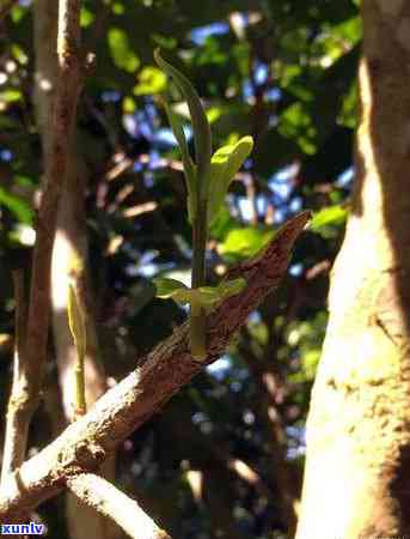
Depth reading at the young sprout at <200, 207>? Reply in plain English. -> The camera is separated from the young sprout at <200, 207> by 17.8 in.
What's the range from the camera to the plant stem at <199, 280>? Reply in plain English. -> Looking through the camera, the plant stem at <199, 280> is about 17.6 in away.
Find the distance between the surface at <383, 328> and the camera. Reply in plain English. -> The distance between the lens and the surface at <383, 328> is 25.2 in.
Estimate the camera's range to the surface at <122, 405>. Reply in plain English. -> The range from the camera to the surface at <122, 405> is 18.4 in.
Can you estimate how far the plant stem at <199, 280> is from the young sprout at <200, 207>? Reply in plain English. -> The vector from the young sprout at <200, 207> to the plant stem at <199, 280> has a length of 1.0 in.
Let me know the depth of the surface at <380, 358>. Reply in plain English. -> The surface at <380, 358> is at a depth of 24.7 in.
